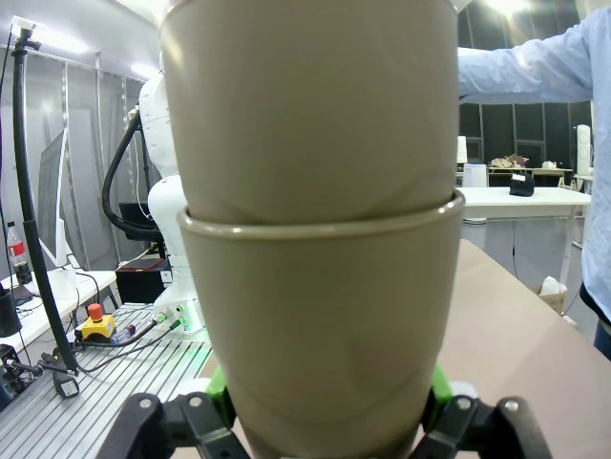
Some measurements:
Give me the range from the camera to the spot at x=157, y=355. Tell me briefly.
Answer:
74.0 cm from the camera.
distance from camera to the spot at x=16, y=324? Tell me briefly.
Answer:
The camera is 62.0 cm from the spot at x=16, y=324.
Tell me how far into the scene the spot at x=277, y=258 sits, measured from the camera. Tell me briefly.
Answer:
6.5 cm, roughly.
